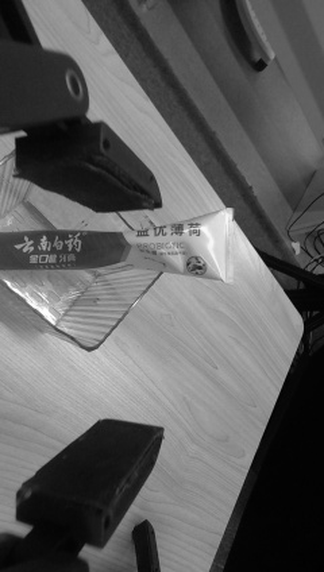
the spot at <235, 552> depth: 95 cm.
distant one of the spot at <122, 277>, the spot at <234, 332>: The spot at <234, 332>.
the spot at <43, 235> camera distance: 20 cm.
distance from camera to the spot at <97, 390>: 29 cm.
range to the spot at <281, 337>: 47 cm.
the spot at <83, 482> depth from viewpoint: 7 cm.
